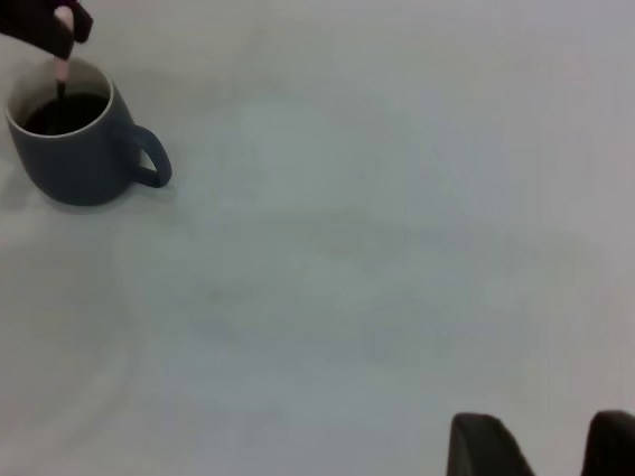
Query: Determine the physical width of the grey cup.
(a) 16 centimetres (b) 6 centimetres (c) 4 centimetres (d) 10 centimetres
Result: (d) 10 centimetres
